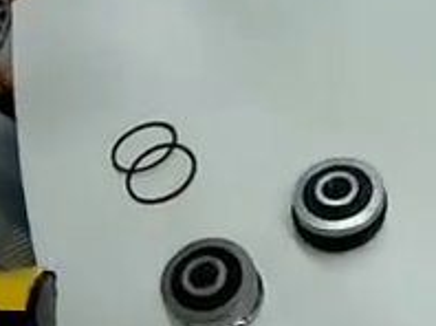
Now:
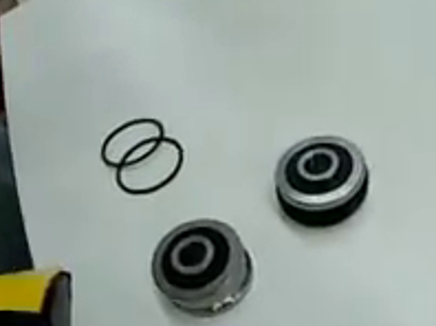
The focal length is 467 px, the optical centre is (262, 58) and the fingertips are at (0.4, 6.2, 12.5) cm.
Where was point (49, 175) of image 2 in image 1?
[57, 177]
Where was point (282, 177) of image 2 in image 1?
[299, 199]
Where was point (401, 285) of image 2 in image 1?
[415, 315]
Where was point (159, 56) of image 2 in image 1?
[173, 54]
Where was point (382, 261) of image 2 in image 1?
[397, 285]
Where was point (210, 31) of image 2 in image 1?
[227, 33]
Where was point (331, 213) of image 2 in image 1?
[348, 239]
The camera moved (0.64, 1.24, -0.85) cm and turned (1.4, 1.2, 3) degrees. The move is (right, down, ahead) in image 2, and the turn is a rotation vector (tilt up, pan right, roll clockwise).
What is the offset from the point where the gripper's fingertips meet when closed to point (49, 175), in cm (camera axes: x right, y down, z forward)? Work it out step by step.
Match in image 1: (57, 177)
Lens distortion: large, but it mostly cancels out here
With the camera's turn undone = (57, 177) rotated by (-1.4, -1.2, -3) degrees = (51, 201)
Disparity in y = 201 - 175 = 26 px
Pixels from centre = 201 - 58 = 143 px
Depth = (focal length · move down - pixels from centre · move ahead) / disparity = (467 · 1.24 - 143 · (-0.85)) / 26 = (579.08 - (-121.55)) / 26 = 700.63 / 26 = 26.9 cm
Right of the camera ≈ -13.5 cm
Down from the camera ≈ 7.4 cm
From the fingertips = (right, down, depth) - fingertips = (-13.5, 7.4, 26.9) - (0.4, 6.2, 12.5) = (-13.9, 1.2, 14.4) cm
Between the fingers? no
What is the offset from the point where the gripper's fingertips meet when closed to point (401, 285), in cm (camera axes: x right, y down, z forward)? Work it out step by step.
Match in image 1: (415, 315)
Lens distortion: too large to triangulate
Estimated depth ≈ 16.7 cm
Right of the camera ≈ 5.6 cm
Down from the camera ≈ 9.1 cm
From the fingertips = (right, down, depth) - fingertips = (5.6, 9.1, 16.7) - (0.4, 6.2, 12.5) = (5.2, 2.9, 4.2) cm
Between the fingers? no
